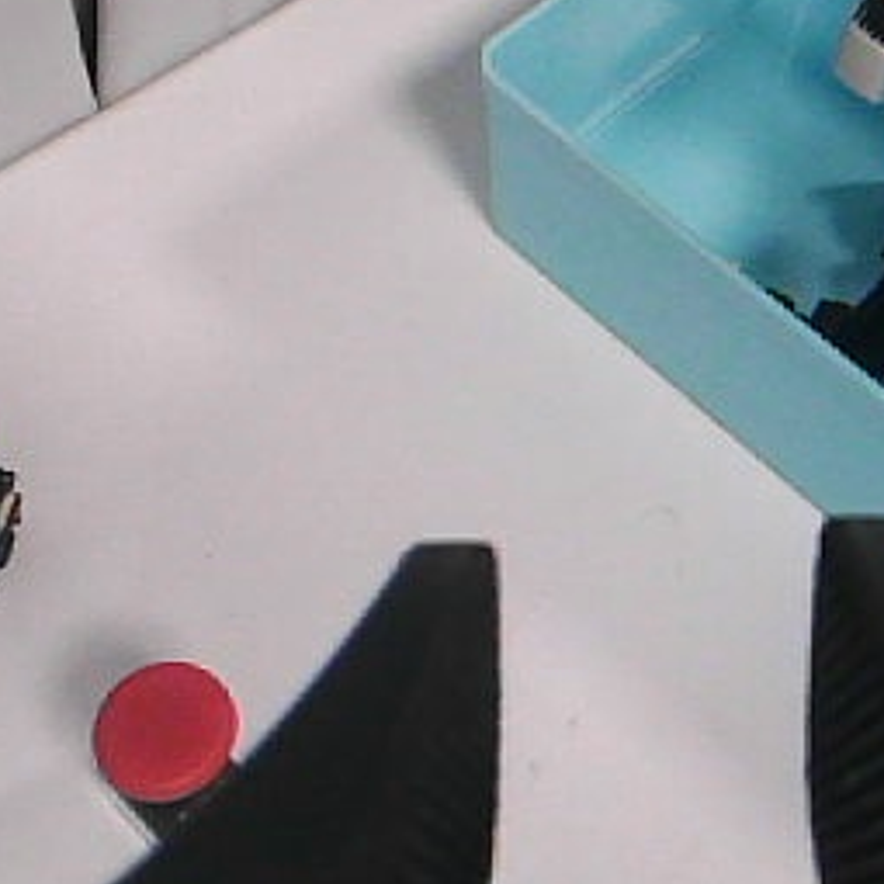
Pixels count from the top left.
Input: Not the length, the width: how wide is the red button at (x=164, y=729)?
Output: 0.038 metres
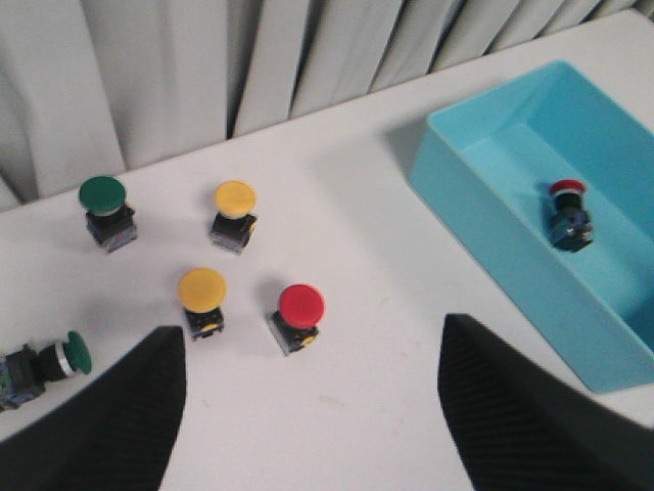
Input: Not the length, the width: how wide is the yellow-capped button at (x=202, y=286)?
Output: 0.037 metres
